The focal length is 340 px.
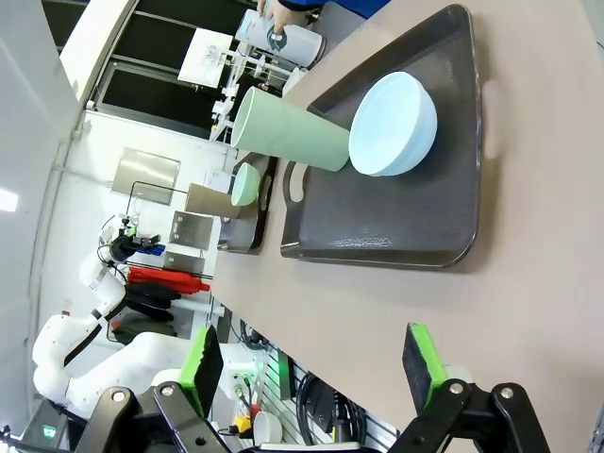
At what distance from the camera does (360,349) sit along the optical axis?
0.379 meters

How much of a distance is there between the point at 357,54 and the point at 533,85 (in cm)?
37.4

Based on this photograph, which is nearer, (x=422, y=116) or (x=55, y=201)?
(x=422, y=116)

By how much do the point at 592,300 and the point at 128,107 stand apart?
490.4cm

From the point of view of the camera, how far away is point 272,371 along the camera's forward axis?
3.032ft

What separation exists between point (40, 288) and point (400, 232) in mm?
4762

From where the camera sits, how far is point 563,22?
7.59 inches

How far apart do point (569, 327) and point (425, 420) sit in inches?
6.83

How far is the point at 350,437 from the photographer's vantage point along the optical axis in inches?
20.60

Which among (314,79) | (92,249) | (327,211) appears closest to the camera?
(327,211)

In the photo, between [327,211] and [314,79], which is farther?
[314,79]

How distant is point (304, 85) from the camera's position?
2.426 ft

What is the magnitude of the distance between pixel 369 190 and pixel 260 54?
11.609ft

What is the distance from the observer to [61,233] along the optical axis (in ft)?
11.835

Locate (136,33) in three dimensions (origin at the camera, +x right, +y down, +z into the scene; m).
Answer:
(-2.435, -2.879, 3.894)

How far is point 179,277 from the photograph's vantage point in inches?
164.29

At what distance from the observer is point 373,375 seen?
1.137 feet

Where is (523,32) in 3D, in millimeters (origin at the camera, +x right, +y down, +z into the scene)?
(204, -190, 236)

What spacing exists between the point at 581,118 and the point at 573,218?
7.7cm

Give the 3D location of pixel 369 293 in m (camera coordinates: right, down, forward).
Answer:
(0.073, 0.068, 0.386)

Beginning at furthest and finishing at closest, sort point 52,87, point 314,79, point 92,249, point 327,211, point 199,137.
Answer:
point 199,137 > point 92,249 > point 52,87 > point 314,79 > point 327,211

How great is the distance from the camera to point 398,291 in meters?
0.344
